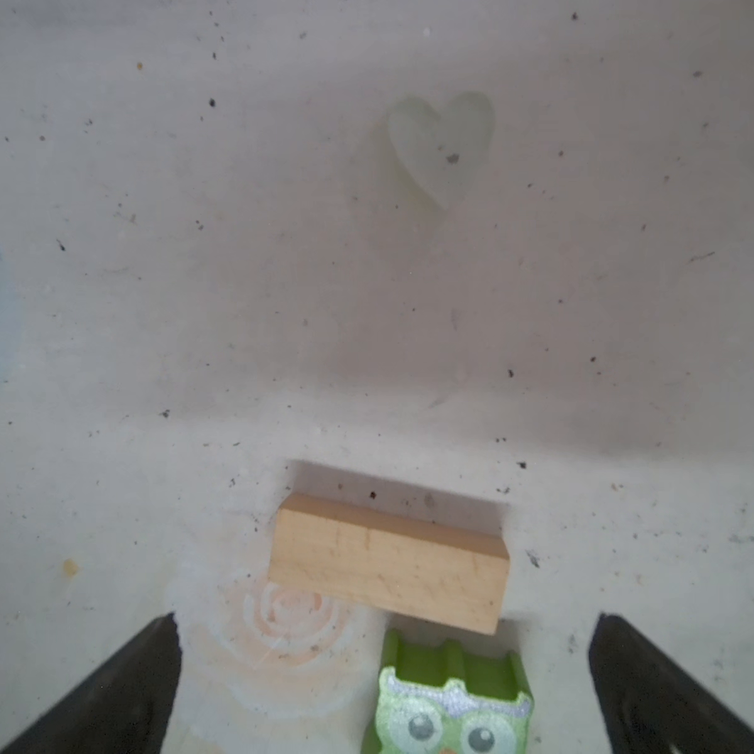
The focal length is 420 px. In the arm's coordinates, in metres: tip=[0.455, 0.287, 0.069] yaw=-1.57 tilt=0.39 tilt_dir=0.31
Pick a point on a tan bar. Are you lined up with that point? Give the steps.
Tan bar: pixel (386, 562)
Going straight down, the gripper lands at: (397, 556)
Offset right in the image ≈ -0.003 m
Offset up in the image ≈ -0.002 m
Image right, in the arm's axes = (cos(yaw), sin(yaw)) = (cos(-1.57), sin(-1.57)) = (0.001, -1.000)
Image up, in the arm's axes = (-sin(yaw), cos(yaw)) = (1.000, 0.001)
Move = offset right × image right + offset up × image up = -0.003 × (0.001, -1.000) + (-0.002) × (1.000, 0.001) = (-0.002, 0.003) m
Goal = tip + move = (0.455, 0.287) + (-0.002, 0.003) = (0.453, 0.290) m
Length of the move = √((-0.002)² + 0.003²) = 0.004 m
Lined up (within 0.02 m)? 0.004 < 0.02, so yes
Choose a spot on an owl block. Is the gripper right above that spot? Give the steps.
Owl block: pixel (455, 706)
Going straight down, the gripper lands at: (397, 556)
Offset right in the image ≈ 0.019 m
Offset up in the image ≈ -0.043 m
Image right, in the arm's axes = (cos(yaw), sin(yaw)) = (cos(-1.57), sin(-1.57)) = (0.001, -1.000)
Image up, in the arm's axes = (-sin(yaw), cos(yaw)) = (1.000, 0.001)
Move = offset right × image right + offset up × image up = 0.019 × (0.001, -1.000) + (-0.043) × (1.000, 0.001) = (-0.043, -0.019) m
Goal = tip + move = (0.455, 0.287) + (-0.043, -0.019) = (0.412, 0.268) m
Length of the move = √((-0.043)² + (-0.019)²) = 0.047 m
Lined up (within 0.02 m)? 0.047 ≥ 0.02, so no
